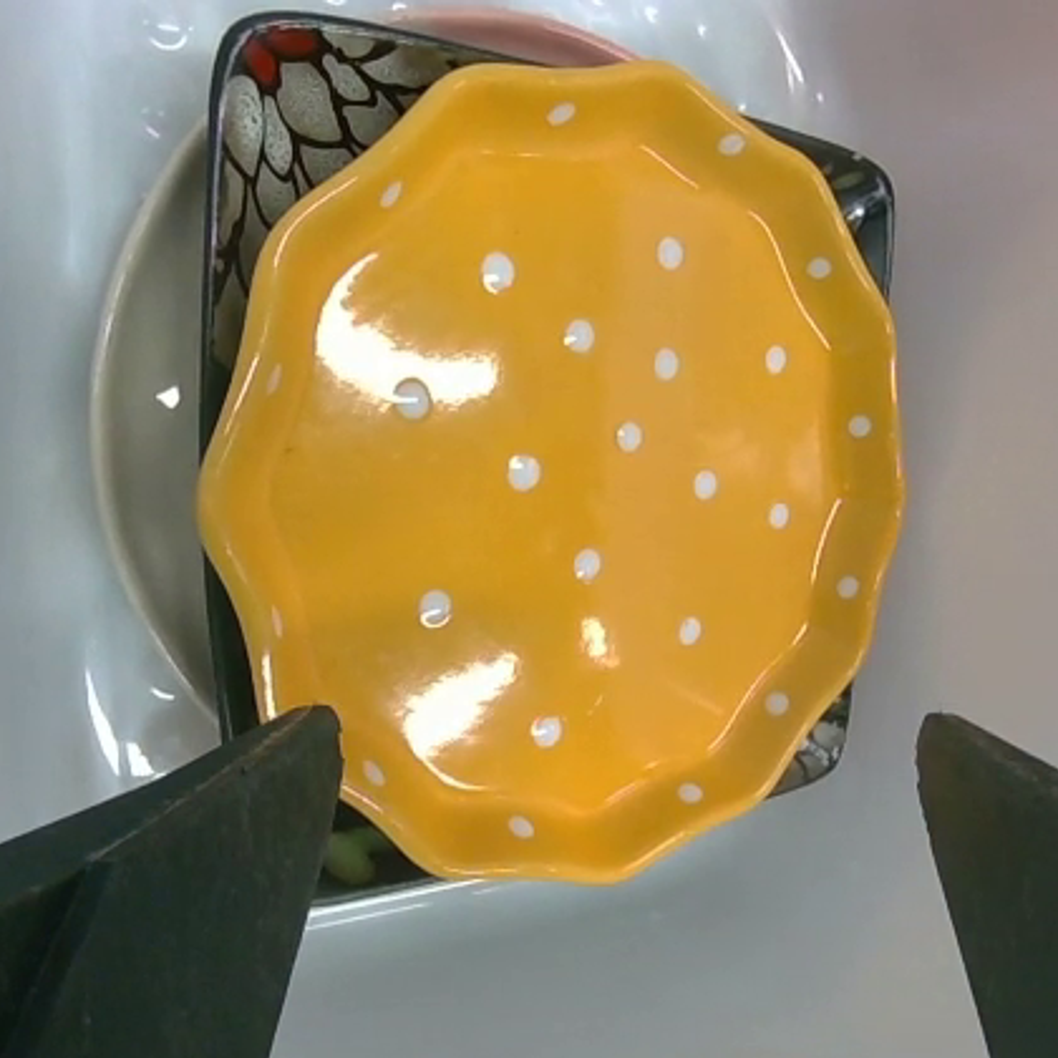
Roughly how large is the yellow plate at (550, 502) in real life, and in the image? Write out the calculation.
True size ≈ 18.5 cm
Edges: (550, 71), (550, 875)
Apparent size = 875 − 71 = 804 px
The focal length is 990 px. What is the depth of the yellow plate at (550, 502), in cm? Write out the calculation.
Distance = focal length × true size ÷ apparent size = 990 × 18.5 ÷ 804 = 22.8 cm
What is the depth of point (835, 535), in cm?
29.4
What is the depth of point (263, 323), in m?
0.188
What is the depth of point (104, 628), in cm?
22.4
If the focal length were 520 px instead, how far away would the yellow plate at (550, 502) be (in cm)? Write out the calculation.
Distance = focal length × true size ÷ apparent size = 520 × 18.5 ÷ 804 = 12.0 cm
